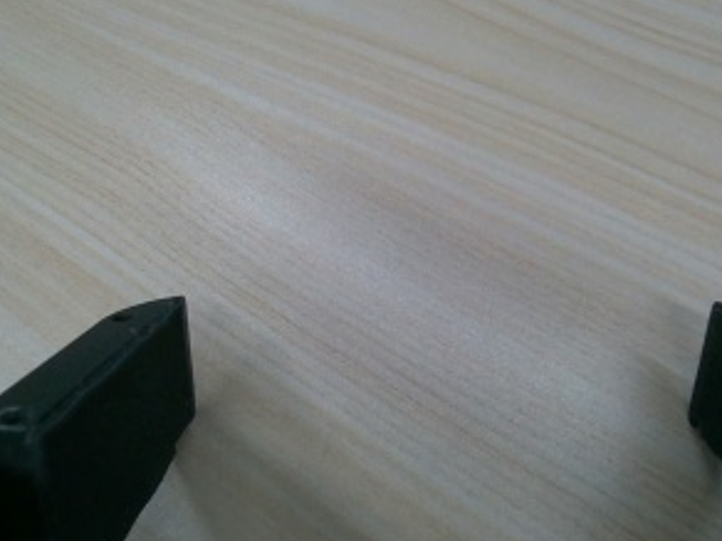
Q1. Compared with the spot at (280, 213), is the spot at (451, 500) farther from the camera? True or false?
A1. False.

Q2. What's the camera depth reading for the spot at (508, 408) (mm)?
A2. Approx. 100 millimeters.

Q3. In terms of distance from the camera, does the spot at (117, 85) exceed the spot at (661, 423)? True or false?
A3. True.

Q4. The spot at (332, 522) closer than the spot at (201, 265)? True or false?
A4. True.

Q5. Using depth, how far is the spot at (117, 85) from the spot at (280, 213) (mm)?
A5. Approx. 61 millimeters.

